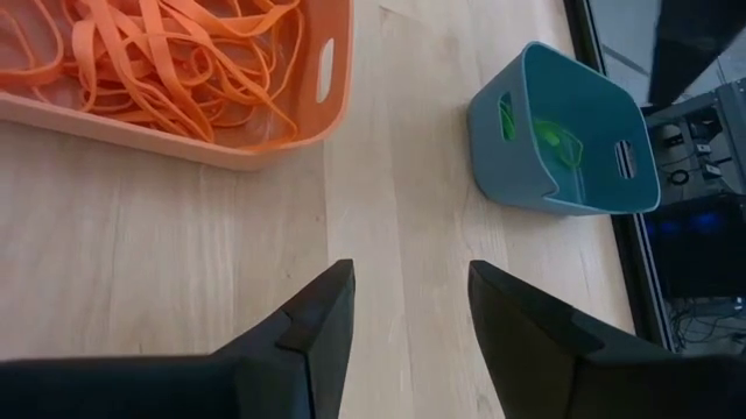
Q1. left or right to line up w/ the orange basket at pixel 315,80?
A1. Left

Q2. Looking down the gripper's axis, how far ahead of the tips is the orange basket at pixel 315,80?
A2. 9.1 cm

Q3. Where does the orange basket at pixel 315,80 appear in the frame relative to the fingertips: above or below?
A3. Above

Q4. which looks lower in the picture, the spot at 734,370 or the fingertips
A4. The spot at 734,370

